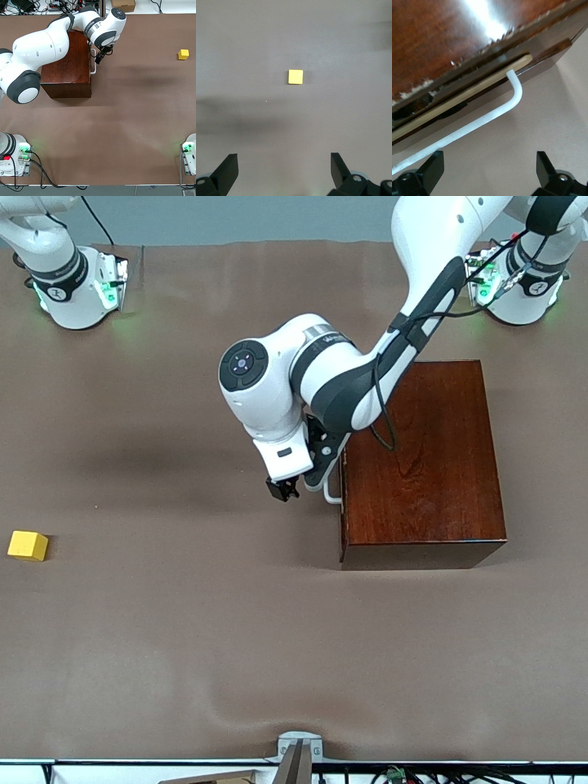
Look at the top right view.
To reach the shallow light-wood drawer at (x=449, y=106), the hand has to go left.
